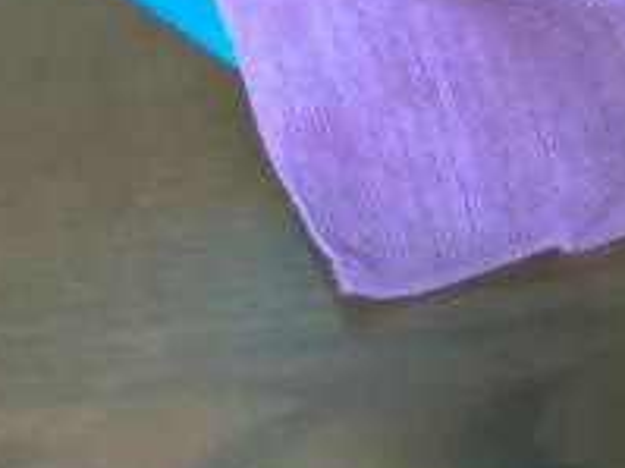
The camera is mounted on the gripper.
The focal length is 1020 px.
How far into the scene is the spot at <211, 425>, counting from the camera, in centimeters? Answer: 30.6 cm.
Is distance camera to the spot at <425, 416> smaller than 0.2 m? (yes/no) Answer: No.
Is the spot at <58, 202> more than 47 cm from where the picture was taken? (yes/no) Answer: No.
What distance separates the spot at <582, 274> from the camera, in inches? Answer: 12.6 in.
